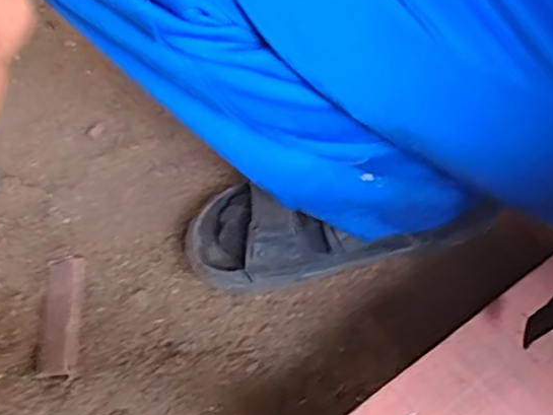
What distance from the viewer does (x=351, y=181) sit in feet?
1.460

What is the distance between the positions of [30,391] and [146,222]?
18.1 cm

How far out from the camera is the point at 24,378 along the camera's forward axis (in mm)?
489

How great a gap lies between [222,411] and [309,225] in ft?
0.519

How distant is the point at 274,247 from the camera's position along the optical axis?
51.6 cm

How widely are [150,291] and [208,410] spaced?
11.8 cm

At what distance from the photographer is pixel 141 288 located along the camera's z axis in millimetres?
544

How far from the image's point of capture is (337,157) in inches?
16.10

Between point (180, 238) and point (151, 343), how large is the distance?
0.344 ft

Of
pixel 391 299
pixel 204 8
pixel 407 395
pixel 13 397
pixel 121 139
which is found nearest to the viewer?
pixel 204 8

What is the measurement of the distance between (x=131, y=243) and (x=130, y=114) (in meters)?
0.169

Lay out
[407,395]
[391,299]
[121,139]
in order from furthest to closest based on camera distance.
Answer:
[121,139]
[391,299]
[407,395]

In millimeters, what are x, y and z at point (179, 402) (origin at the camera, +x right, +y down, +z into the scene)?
(-74, 148, 481)

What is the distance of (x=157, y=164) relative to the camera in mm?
637

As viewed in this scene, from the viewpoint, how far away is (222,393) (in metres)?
0.486

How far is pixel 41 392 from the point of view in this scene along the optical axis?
48.5cm

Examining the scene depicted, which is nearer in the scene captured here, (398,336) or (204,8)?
(204,8)

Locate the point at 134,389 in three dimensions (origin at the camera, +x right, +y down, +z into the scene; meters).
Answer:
(-0.110, 0.141, 0.490)

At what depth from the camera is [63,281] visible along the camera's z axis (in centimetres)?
52.9

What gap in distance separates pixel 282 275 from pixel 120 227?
0.166 meters

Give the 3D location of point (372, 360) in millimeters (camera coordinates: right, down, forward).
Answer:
(75, 119, 504)

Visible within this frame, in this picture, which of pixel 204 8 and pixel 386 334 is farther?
pixel 386 334
